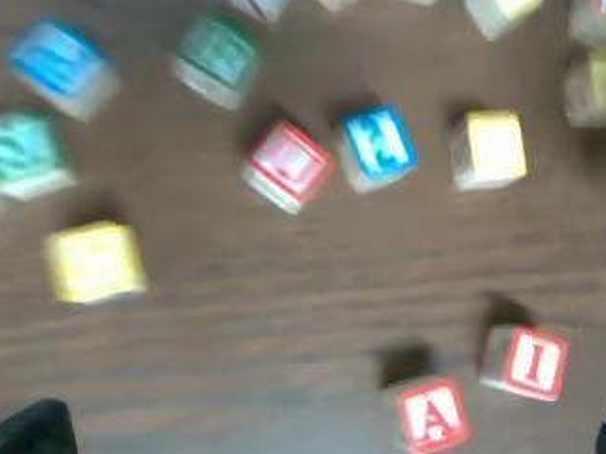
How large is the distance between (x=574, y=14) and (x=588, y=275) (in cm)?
16.5

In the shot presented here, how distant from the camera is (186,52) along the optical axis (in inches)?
12.13

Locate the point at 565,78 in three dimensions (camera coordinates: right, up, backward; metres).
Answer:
(0.165, 0.093, -0.376)

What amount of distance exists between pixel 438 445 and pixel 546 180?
170mm

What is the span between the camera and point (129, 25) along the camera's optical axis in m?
0.336

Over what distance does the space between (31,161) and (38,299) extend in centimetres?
6.8

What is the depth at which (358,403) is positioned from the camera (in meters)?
0.323

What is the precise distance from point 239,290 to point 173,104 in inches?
4.16

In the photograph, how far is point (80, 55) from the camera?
0.297 meters

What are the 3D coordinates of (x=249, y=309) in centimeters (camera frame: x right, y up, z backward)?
(-2.7, -4.3, -32.1)

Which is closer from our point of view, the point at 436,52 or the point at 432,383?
the point at 432,383

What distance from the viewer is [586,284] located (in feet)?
1.166

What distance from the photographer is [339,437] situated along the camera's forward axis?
1.044ft

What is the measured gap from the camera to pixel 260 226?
1.081ft

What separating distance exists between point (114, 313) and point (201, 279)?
0.045 metres

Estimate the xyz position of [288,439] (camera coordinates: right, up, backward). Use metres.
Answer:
(-0.007, -0.108, -0.314)

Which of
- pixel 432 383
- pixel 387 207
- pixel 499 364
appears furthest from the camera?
pixel 387 207

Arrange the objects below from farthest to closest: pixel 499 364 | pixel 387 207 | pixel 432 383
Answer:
pixel 387 207 > pixel 499 364 > pixel 432 383

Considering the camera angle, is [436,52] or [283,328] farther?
[436,52]

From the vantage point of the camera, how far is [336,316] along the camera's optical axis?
0.328 metres

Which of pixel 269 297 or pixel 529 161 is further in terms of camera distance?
pixel 529 161

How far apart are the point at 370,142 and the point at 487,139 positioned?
6.6 cm

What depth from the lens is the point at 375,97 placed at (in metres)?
0.353
